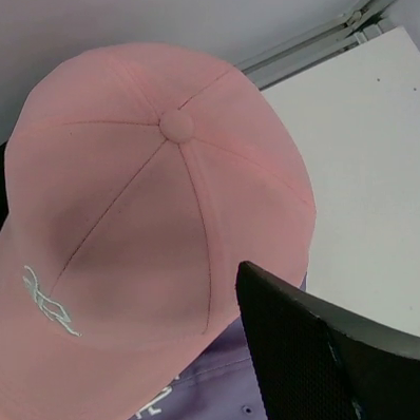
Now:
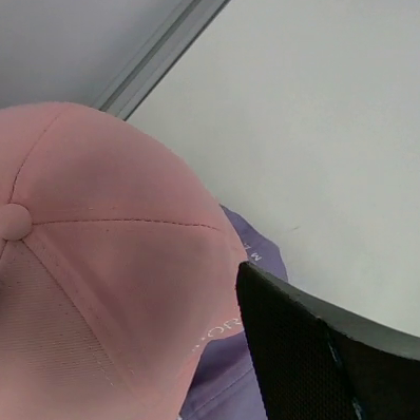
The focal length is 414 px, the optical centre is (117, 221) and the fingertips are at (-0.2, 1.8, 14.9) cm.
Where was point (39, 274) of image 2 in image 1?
[182, 176]
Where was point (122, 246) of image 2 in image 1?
[253, 185]
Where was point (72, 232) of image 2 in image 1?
[219, 157]
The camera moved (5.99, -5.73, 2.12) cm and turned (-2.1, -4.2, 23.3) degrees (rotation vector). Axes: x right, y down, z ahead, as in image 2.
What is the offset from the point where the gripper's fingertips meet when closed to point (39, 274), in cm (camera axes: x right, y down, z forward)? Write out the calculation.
Match in image 1: (182, 176)
Lens distortion: small
Without the rotation = (182, 176) rotated by (2.1, 4.2, -23.3) degrees = (186, 132)
Parallax in x = 186 - 39 = 147 px
Pixels from centre = 186 - 117 = 69 px
Depth = (focal length * move right - pixels from centre * move ahead) / parallax = (414 * 5.99 - 69 * 2.12) / 147 = (2479.86 - 146.28) / 147 = 2333.58 / 147 = 15.9 cm
Right of the camera = (x - centre x) * depth / focal length = (39 - 117) * 15.9 / 414 = -3.0 cm
Down from the camera = (y - centre y) * depth / focal length = (274 - 221) * 15.9 / 414 = 2.0 cm
From the fingertips = (right, down, depth) - fingertips = (-3.0, 2.0, 15.9) - (-0.2, 1.8, 14.9) = (-2.8, 0.2, 1.0) cm
Between the fingers? maybe
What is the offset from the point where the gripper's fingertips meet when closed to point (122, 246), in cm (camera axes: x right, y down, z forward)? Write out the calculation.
Match in image 1: (253, 185)
Lens distortion: small
Without the rotation = (253, 185) rotated by (2.1, 4.2, -23.3) degrees = (258, 110)
Parallax in x = 258 - 122 = 136 px
Pixels from centre = 258 - 117 = 141 px
Depth = (focal length * move right - pixels from centre * move ahead) / parallax = (414 * 5.99 - 141 * 2.12) / 136 = (2479.86 - 298.92) / 136 = 2180.94 / 136 = 16.0 cm
Right of the camera = (x - centre x) * depth / focal length = (122 - 117) * 16.0 / 414 = 0.2 cm
Down from the camera = (y - centre y) * depth / focal length = (246 - 221) * 16.0 / 414 = 1.0 cm
From the fingertips = (right, down, depth) - fingertips = (0.2, 1.0, 16.0) - (-0.2, 1.8, 14.9) = (0.4, -0.8, 1.1) cm
Between the fingers? maybe
